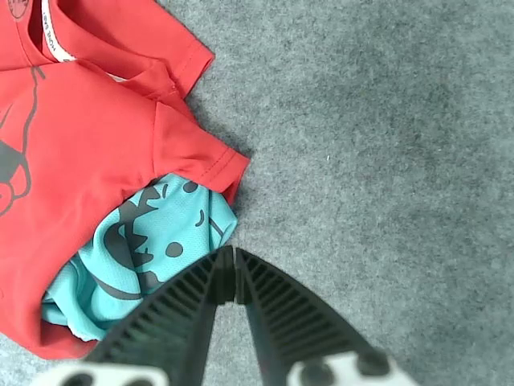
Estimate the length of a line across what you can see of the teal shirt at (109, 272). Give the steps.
Actual span ≈ 12.4 cm
Edge pixels: (48, 321), (213, 191)
Span in pixels = √((213 − 48)² + (321 − 191)²) = 210 px
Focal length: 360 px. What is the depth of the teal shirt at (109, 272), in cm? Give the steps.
Distance = focal length × actual span ÷ span in pixels = 360 × 12.4 ÷ 210 = 21.3 cm
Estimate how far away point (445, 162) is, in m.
0.242
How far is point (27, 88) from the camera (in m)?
0.215
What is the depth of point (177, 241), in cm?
21.8
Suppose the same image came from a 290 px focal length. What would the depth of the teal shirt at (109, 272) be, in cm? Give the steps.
Distance = focal length × actual span ÷ span in pixels = 290 × 12.4 ÷ 210 = 17.1 cm
